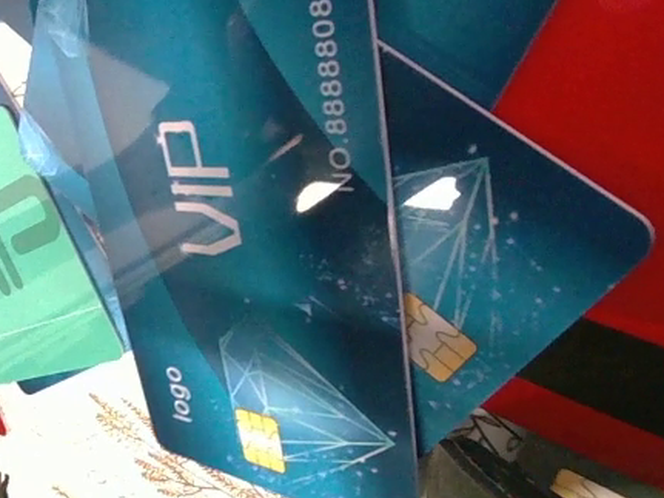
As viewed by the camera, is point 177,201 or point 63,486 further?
point 63,486

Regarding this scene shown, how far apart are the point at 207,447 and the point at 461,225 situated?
0.066m

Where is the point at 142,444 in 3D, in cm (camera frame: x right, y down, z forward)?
(-4.0, 4.1, 13.4)

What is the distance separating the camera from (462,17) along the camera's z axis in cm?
7.3

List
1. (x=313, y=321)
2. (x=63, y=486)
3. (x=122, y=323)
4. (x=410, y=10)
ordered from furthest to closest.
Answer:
(x=63, y=486)
(x=122, y=323)
(x=313, y=321)
(x=410, y=10)

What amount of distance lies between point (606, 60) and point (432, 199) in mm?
22

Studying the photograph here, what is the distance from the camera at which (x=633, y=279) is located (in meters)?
0.077

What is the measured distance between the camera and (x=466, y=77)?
0.075 meters

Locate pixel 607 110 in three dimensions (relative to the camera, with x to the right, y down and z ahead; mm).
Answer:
(27, -14, 71)

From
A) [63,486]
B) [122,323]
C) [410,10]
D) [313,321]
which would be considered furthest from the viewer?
[63,486]

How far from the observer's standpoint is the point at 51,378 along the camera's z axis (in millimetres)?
139

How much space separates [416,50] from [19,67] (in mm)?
72

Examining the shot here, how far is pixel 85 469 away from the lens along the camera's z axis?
14.9 centimetres

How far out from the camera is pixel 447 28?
74 mm

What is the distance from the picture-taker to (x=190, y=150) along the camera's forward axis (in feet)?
0.307

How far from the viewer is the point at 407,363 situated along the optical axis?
91 millimetres

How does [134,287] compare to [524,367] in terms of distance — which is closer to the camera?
[524,367]

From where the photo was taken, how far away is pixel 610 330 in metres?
0.080

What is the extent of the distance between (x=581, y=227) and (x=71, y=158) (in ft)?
0.256

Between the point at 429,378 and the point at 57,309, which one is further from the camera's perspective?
the point at 57,309

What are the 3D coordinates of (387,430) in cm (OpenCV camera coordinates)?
(0.7, 2.6, 9.7)

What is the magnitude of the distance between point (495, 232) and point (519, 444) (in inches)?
1.19

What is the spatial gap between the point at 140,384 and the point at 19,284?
3.7cm
